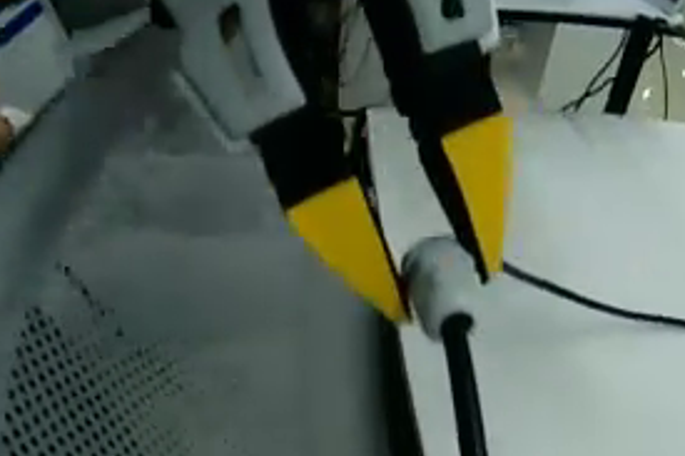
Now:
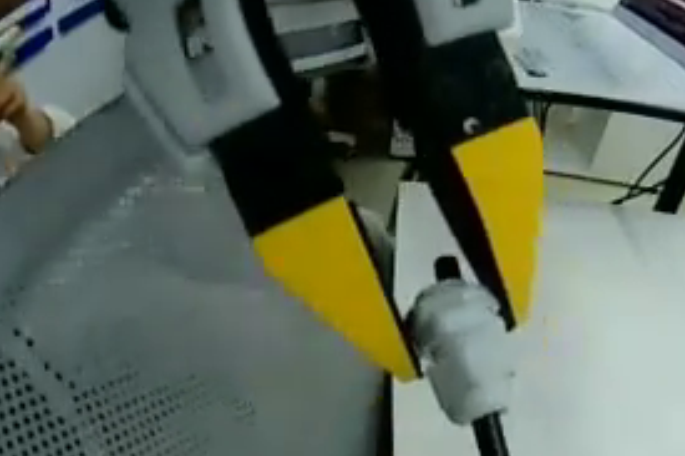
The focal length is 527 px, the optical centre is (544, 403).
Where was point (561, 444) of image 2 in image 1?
[543, 307]
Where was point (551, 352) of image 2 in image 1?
[523, 233]
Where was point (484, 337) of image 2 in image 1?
moved
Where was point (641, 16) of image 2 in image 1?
out of view
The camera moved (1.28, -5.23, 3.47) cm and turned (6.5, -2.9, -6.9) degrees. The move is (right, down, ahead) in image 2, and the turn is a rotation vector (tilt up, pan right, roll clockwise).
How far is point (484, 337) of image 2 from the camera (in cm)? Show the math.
In image 1: it moved, so can't triangulate
Depth by eye ≈ 10.6 cm
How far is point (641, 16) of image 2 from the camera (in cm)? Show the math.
In image 1: out of view, so can't triangulate
Depth by eye ≈ 55.3 cm
